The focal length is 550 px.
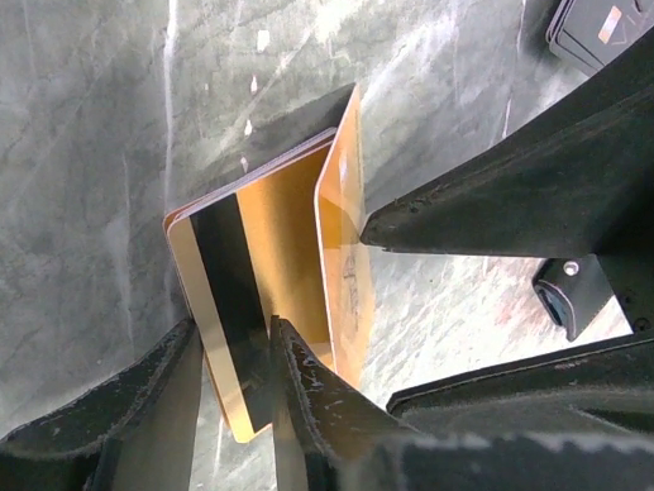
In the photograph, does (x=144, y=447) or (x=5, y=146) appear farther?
(x=5, y=146)

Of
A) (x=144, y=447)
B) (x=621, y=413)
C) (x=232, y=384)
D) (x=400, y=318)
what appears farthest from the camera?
(x=400, y=318)

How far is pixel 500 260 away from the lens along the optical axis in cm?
25.5

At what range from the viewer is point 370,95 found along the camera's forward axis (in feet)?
0.51

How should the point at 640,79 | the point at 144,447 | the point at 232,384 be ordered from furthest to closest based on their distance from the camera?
1. the point at 232,384
2. the point at 640,79
3. the point at 144,447

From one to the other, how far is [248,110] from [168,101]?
0.02 metres

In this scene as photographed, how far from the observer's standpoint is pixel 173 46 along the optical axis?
0.11 meters

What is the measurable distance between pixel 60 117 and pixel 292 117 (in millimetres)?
59

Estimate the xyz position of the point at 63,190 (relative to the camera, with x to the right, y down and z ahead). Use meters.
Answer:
(-0.055, -0.012, 0.108)

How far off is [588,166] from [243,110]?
9.1 centimetres

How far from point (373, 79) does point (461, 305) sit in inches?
5.04

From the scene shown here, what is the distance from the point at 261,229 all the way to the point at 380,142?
0.05 meters

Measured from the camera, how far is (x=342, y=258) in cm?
16.1

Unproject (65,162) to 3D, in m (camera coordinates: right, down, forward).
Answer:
(-0.053, -0.017, 0.106)

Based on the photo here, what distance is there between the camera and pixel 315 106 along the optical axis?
145 millimetres

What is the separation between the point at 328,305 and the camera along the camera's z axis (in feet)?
0.52

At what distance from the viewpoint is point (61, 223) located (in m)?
0.11

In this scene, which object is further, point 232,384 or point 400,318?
point 400,318

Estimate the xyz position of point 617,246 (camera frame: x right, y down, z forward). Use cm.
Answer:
(8.8, 0.0, 18.0)

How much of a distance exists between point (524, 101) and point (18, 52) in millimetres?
174

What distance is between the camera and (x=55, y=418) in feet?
0.24

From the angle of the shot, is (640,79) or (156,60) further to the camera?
(640,79)

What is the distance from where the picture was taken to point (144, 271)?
130 millimetres
